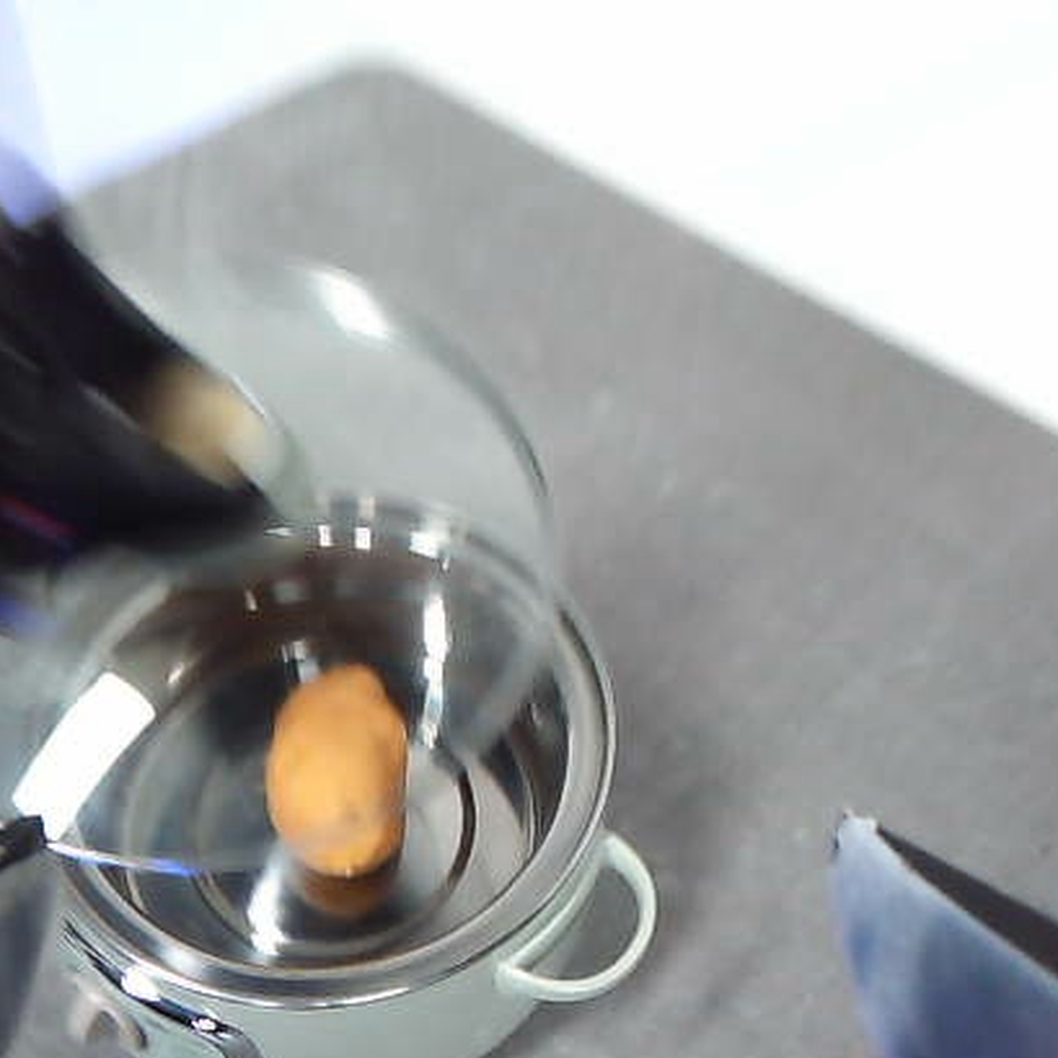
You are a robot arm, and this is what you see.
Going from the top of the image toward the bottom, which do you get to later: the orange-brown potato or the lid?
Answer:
the orange-brown potato
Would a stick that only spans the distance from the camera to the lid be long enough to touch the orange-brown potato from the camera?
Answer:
yes
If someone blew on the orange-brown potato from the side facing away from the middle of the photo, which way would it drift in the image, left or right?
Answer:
right
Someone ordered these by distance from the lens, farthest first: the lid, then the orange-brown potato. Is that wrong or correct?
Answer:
correct
